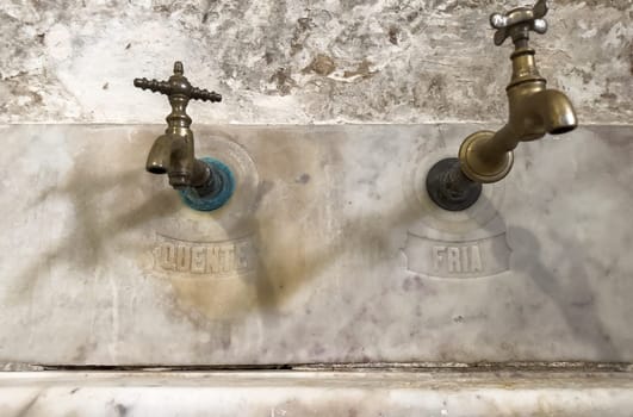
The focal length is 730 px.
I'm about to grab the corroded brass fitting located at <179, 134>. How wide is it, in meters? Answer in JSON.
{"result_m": 0.063}
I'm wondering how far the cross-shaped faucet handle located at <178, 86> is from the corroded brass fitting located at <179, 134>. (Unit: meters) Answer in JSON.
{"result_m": 0.040}
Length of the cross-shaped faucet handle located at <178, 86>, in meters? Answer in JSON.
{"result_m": 0.074}
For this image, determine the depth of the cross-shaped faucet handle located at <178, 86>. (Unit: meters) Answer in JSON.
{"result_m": 0.612}
